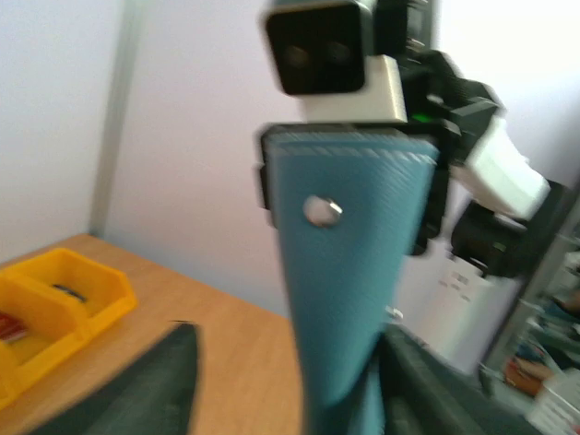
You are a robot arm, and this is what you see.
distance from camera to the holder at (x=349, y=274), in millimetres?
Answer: 84 mm
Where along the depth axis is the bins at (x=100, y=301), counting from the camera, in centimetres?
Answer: 67.6 cm
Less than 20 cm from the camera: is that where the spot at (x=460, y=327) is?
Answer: no
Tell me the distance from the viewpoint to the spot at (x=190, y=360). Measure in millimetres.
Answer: 91 mm
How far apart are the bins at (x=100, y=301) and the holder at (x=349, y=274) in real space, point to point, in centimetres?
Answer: 71.4 cm
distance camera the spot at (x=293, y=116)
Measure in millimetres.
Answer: 774 mm
